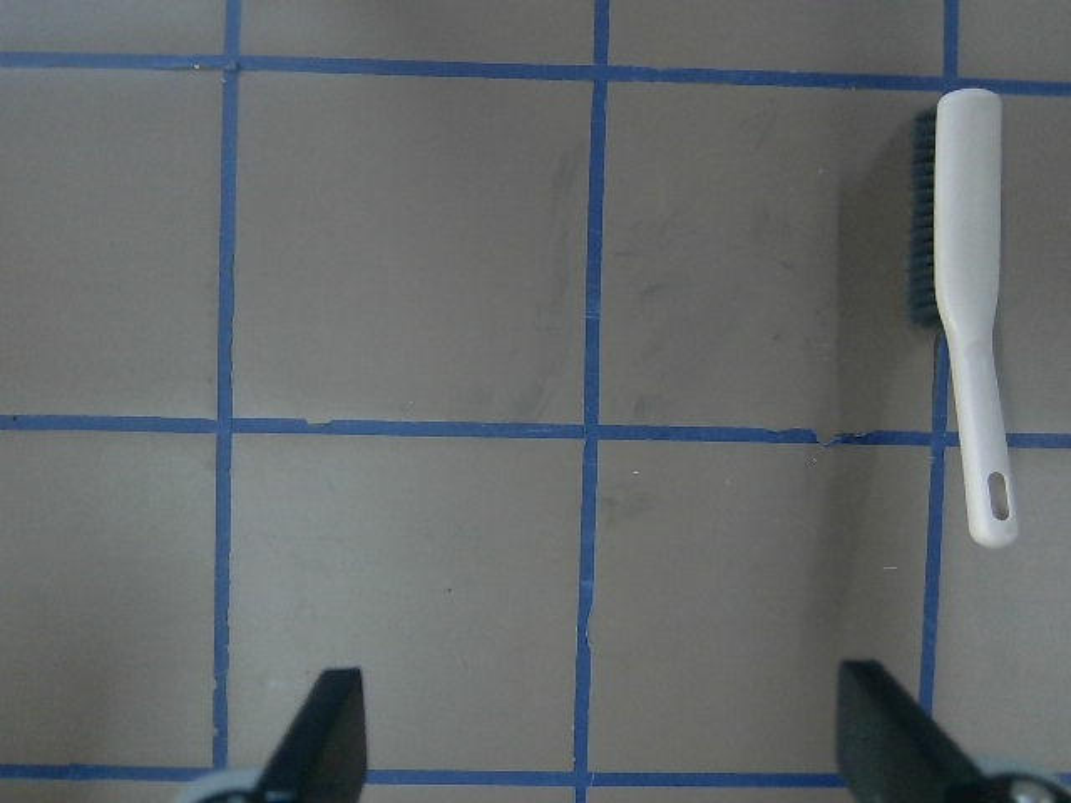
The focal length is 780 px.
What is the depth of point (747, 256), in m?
0.514
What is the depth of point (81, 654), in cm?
51.6
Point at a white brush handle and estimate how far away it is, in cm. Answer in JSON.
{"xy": [968, 112], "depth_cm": 46.3}
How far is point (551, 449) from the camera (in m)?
0.517
